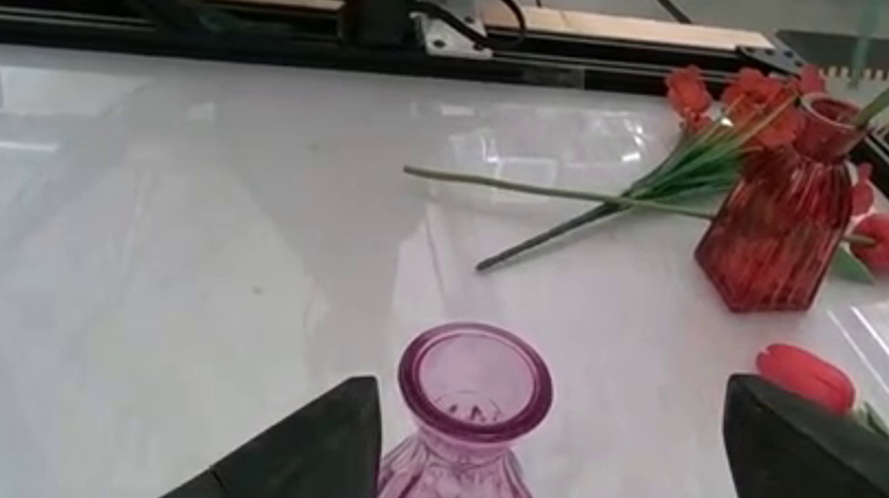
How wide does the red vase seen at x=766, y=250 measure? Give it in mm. roughly 60mm
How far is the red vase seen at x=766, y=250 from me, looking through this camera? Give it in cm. The depth is 37.6cm.
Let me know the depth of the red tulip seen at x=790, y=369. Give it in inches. Maybe 13.3in.
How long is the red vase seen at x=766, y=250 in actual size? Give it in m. It comes to about 0.118m.
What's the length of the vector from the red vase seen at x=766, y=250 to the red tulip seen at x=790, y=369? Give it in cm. Best guess: 7.0cm.
